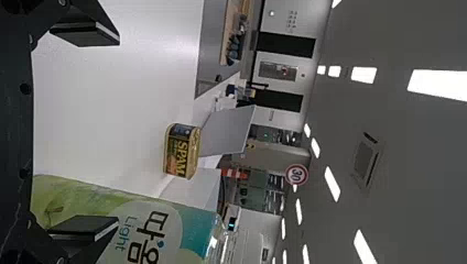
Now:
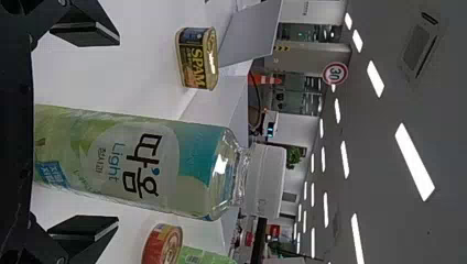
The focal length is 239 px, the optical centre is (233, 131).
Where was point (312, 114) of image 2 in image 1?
[274, 213]
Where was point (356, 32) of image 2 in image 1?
[314, 140]
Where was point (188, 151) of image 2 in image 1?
[190, 228]
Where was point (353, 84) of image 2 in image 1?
[312, 186]
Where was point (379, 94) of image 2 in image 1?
[336, 198]
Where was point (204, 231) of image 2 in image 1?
out of view
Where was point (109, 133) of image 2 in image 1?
[124, 208]
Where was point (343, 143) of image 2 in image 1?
[305, 248]
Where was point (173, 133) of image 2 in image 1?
[177, 213]
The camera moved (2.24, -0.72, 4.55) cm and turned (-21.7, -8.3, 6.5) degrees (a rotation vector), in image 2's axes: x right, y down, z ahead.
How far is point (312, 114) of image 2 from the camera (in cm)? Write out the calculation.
In image 1: (274, 213)
Lens distortion: small
Without the rotation = (274, 213) rotated by (21.7, 8.3, -6.5) degrees = (312, 114)
Disparity in x = 312 - 312 = 0 px, too small to triangulate
Depth ~ 971.3 cm
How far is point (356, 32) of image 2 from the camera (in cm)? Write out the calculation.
In image 1: (314, 140)
Lens distortion: small
Without the rotation = (314, 140) rotated by (21.7, 8.3, -6.5) degrees = (358, 30)
Disparity in x = 358 - 356 = 2 px, too small to triangulate
Depth ~ 678.1 cm
